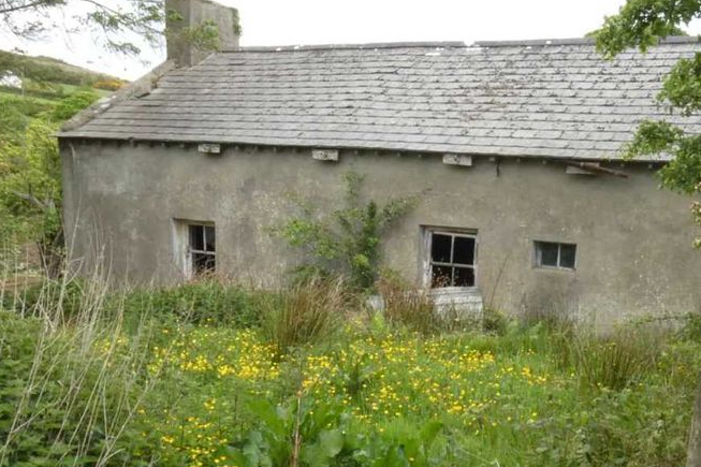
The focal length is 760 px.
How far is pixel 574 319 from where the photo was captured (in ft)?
38.2

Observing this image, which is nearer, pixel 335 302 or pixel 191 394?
pixel 191 394

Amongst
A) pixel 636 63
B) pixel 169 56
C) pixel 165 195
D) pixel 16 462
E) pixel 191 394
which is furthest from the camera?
pixel 169 56

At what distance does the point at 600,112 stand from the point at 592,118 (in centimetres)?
22

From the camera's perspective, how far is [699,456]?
2.12 metres

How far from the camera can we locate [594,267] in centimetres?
1173

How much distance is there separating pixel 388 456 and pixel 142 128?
12022mm

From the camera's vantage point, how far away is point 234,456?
5510 millimetres

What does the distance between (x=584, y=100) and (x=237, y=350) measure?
7.47 meters

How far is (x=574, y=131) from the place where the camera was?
39.8 ft

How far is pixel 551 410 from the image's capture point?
640 centimetres

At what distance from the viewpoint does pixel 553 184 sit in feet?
39.4

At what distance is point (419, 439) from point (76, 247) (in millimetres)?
13023

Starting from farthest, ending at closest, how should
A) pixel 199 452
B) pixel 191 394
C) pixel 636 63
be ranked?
pixel 636 63
pixel 191 394
pixel 199 452

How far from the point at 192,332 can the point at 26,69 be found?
618 cm

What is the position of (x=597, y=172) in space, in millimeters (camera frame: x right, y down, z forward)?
(3760, -901, 11563)

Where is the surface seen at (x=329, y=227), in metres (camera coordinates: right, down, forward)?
(-0.38, -0.08, 13.81)

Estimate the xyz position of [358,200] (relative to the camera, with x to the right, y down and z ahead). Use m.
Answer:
(0.14, -0.55, 13.55)

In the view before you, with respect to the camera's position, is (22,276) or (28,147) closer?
(22,276)

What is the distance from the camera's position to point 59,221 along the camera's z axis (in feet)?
57.6

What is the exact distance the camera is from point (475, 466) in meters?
5.27

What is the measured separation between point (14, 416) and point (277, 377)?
376cm

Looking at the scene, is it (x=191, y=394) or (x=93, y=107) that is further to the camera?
(x=93, y=107)
